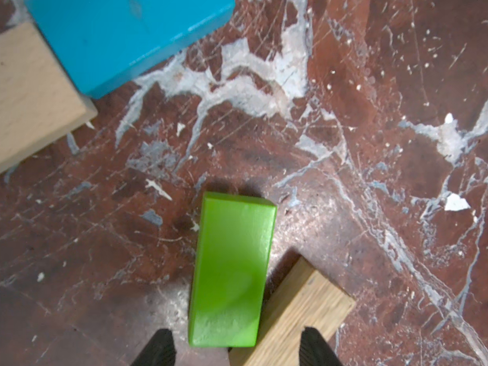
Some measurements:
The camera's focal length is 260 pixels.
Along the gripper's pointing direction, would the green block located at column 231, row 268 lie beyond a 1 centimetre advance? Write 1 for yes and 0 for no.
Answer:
1
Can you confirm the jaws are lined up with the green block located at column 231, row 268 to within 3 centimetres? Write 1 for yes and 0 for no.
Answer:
1
